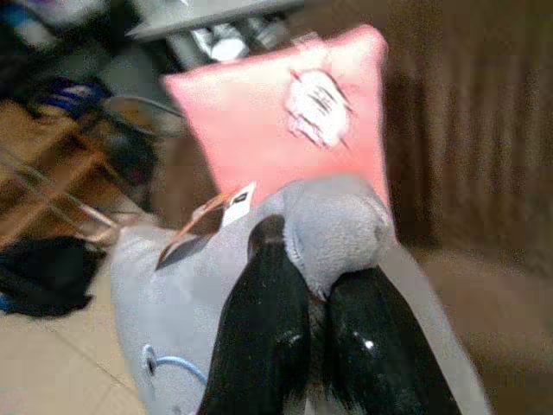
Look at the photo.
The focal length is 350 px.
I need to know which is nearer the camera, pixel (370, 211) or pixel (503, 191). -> pixel (370, 211)
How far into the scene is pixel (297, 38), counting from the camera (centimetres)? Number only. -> 53.6
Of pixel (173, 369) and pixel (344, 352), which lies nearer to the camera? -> pixel (344, 352)
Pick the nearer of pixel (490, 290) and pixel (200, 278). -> pixel (200, 278)
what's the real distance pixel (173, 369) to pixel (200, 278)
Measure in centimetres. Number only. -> 3.9
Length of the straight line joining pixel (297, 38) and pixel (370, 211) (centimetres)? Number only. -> 53.3
